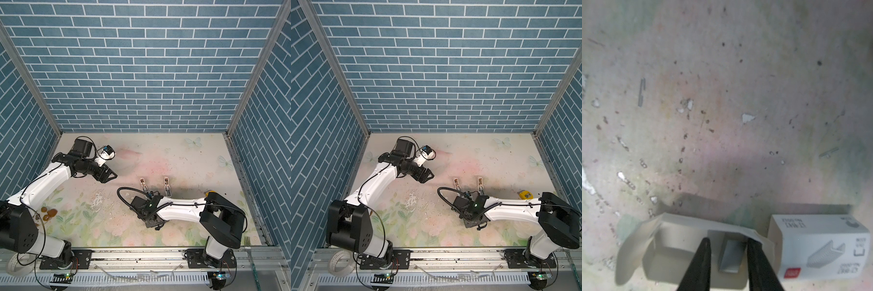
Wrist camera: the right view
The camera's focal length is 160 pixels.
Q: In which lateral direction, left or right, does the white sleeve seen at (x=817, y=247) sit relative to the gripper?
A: right
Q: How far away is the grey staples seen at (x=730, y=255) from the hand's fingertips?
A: 0.7 cm
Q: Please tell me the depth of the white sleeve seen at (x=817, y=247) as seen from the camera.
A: 8.7 cm
